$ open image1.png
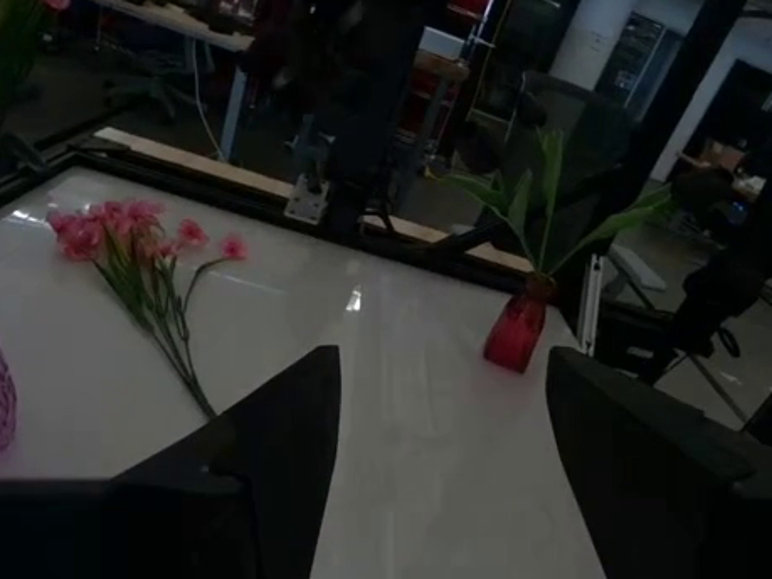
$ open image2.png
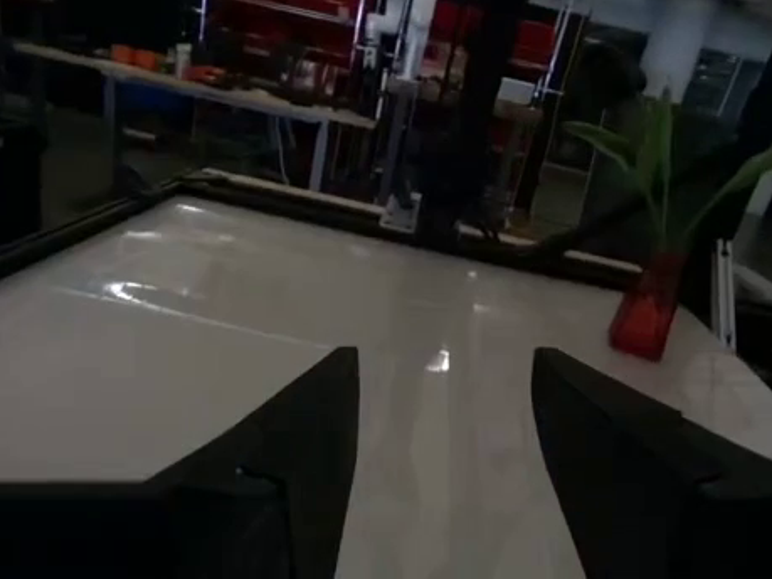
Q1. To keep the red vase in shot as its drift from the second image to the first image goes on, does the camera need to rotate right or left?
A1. left

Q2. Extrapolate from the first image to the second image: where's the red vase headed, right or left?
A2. right

